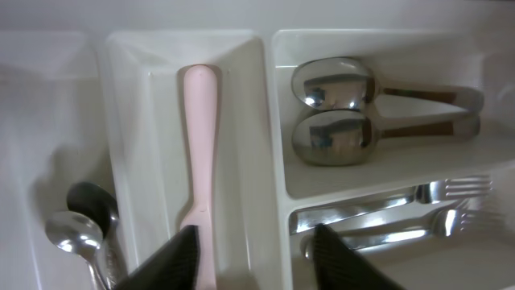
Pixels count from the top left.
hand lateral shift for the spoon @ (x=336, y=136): right: 5.9 cm
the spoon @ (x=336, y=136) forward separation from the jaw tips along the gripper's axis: 10.7 cm
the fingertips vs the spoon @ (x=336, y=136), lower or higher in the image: lower
